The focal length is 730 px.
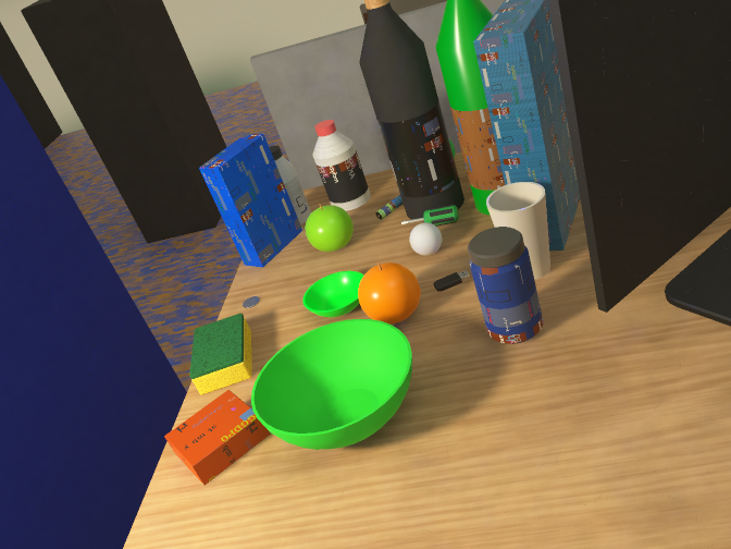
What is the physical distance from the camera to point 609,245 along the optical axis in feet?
1.720

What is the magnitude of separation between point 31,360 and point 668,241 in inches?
37.40

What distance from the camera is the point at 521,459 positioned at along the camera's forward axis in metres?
0.633

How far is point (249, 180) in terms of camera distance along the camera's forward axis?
3.381 feet

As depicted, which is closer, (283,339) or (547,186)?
(547,186)

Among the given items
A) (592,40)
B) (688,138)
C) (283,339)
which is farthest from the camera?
(283,339)

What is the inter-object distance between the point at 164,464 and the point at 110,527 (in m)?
0.548

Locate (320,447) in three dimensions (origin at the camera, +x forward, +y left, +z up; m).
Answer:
(0.672, 0.041, -0.159)

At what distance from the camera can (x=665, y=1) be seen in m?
0.482

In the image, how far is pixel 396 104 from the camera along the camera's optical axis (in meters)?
0.940

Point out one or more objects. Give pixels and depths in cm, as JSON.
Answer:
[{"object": "battery", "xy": [389, 207], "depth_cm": 108.0}, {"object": "bottle", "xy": [339, 168], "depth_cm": 110.0}, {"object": "ball", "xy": [425, 239], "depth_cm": 93.1}]

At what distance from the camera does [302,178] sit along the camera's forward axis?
1.501 metres

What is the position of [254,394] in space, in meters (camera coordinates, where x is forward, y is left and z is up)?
(0.728, 0.111, -0.120)

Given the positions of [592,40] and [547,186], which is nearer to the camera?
[592,40]

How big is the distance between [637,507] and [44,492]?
34.86 inches

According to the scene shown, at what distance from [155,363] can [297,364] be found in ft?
2.515

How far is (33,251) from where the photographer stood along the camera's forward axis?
118.6 cm

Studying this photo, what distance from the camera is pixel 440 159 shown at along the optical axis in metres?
0.989
